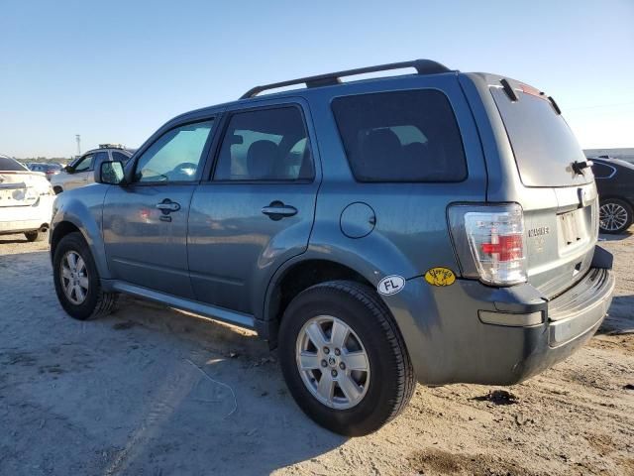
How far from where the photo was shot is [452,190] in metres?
2.39

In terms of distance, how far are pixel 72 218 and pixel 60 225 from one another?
32 cm

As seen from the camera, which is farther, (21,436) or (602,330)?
(602,330)

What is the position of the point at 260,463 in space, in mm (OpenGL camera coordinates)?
(-296, -1170, -2572)

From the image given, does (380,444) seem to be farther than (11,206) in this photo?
No

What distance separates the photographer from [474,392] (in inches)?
131

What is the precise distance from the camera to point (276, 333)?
3.20 metres

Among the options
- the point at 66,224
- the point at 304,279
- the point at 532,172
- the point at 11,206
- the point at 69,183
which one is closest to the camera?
the point at 532,172

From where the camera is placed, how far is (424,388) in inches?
134

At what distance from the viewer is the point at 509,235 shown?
229cm

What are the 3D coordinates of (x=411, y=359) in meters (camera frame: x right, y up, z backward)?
(0.48, -0.61, -2.50)

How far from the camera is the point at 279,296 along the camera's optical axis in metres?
3.17

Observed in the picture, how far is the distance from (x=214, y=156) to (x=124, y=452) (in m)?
2.01

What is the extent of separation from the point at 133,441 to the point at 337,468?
3.74 feet

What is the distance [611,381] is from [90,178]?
13.4 metres

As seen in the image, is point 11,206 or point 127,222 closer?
point 127,222

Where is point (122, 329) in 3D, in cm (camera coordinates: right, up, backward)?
(-178, -84, -452)

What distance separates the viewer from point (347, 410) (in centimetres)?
274

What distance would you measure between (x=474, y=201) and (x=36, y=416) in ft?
9.22

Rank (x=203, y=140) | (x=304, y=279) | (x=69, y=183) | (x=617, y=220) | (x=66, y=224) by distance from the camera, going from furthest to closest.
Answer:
(x=69, y=183) > (x=617, y=220) > (x=66, y=224) > (x=203, y=140) > (x=304, y=279)

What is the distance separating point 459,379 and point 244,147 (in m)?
2.09

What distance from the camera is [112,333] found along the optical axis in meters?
4.41

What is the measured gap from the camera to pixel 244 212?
127 inches
